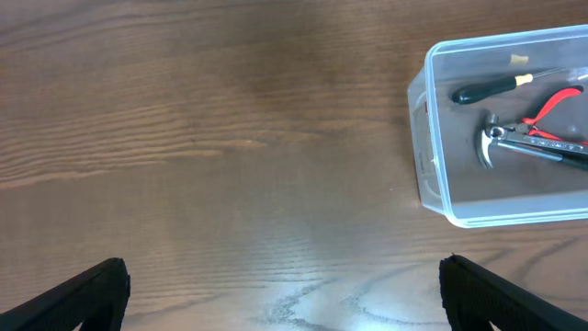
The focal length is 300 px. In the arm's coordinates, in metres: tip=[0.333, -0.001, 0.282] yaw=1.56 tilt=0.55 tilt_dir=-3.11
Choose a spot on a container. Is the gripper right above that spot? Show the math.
Container: pixel (531, 189)
Spot straight below the gripper: (301, 214)
Error right in the picture ≈ 0.296 m
Error up in the picture ≈ 0.032 m
Picture right, in the arm's axes = (cos(yaw), sin(yaw)) = (cos(1.56), sin(1.56)) = (0.011, 1.000)
Picture up, in the arm's axes = (-sin(yaw), cos(yaw)) = (-1.000, 0.011)
Move = error right * picture right + error up * picture up = 0.296 * (0.011, 1.000) + 0.032 * (-1.000, 0.011) = (-0.029, 0.296) m
New position = tip + move = (0.333, -0.001) + (-0.029, 0.296) = (0.304, 0.295) m
Distance to move = sqrt((-0.029)^2 + 0.296^2) = 0.297 m
Lined up (within 0.02 m)? 0.297 >= 0.02, so no
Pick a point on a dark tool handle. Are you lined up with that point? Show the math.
Dark tool handle: pixel (474, 92)
Spot straight below the gripper: (301, 214)
Error right in the picture ≈ 0.216 m
Error up in the picture ≈ 0.153 m
Picture right, in the arm's axes = (cos(yaw), sin(yaw)) = (cos(1.56), sin(1.56)) = (0.011, 1.000)
Picture up, in the arm's axes = (-sin(yaw), cos(yaw)) = (-1.000, 0.011)
Move = error right * picture right + error up * picture up = 0.216 * (0.011, 1.000) + 0.153 * (-1.000, 0.011) = (-0.151, 0.218) m
New position = tip + move = (0.333, -0.001) + (-0.151, 0.218) = (0.182, 0.217) m
Distance to move = sqrt((-0.151)^2 + 0.218^2) = 0.265 m
Lined up (within 0.02 m)? 0.265 >= 0.02, so no
